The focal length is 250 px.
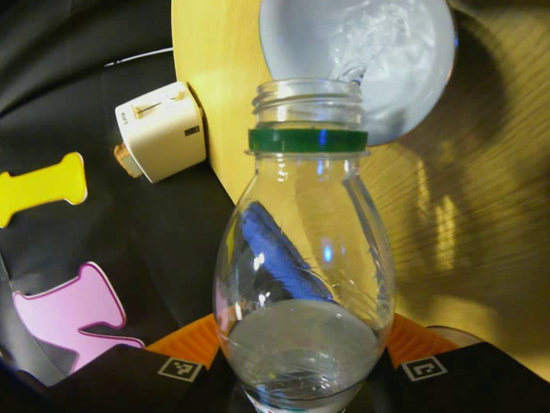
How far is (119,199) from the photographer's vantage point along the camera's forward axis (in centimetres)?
47.4

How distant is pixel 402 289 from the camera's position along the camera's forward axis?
0.193m

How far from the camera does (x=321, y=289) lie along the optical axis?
0.227 feet

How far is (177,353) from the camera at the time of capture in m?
0.077

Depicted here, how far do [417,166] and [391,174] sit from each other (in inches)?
0.93

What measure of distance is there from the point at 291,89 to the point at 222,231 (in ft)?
1.559

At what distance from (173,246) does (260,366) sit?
441 mm

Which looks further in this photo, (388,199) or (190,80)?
(190,80)

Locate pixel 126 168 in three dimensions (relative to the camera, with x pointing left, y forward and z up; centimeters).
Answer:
(33.2, 48.2, 8.7)

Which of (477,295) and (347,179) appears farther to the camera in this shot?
(477,295)

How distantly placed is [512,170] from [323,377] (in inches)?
4.66

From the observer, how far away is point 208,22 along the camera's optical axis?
230mm

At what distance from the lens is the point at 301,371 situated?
0.222 feet

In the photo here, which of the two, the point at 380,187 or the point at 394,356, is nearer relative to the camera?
the point at 394,356

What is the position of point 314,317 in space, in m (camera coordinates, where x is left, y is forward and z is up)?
(-0.011, 0.070, -0.039)

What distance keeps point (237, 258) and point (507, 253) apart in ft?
0.437

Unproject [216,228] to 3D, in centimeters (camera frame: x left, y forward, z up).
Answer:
(12.2, 51.6, -5.3)

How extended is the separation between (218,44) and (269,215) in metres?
0.288

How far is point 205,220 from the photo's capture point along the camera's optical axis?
1.700 feet

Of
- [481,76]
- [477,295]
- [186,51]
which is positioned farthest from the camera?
[186,51]

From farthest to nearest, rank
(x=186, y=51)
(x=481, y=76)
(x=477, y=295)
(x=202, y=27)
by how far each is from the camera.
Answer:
(x=186, y=51), (x=202, y=27), (x=477, y=295), (x=481, y=76)

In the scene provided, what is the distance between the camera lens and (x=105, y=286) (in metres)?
0.372

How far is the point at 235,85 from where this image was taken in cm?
26.2
